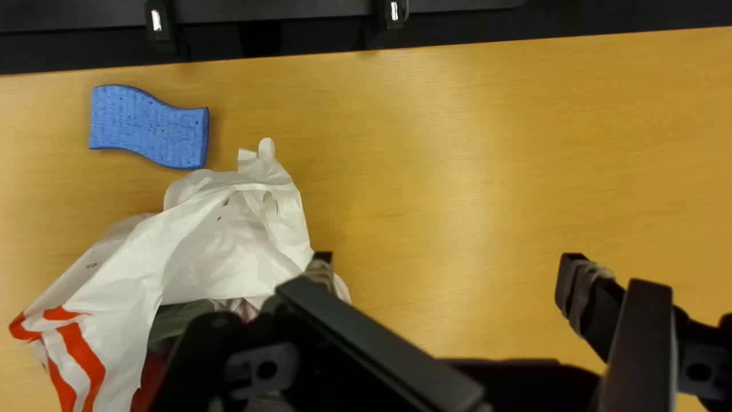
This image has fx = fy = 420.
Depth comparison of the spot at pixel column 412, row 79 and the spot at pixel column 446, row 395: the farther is the spot at pixel column 412, row 79.
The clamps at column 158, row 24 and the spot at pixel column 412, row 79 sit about 11.1 inches from each other.
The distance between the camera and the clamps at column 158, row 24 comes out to 15.1 inches.
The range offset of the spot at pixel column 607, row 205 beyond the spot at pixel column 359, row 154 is 3.4 inches.
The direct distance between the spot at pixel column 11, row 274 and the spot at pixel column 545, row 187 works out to 25.4 inches.
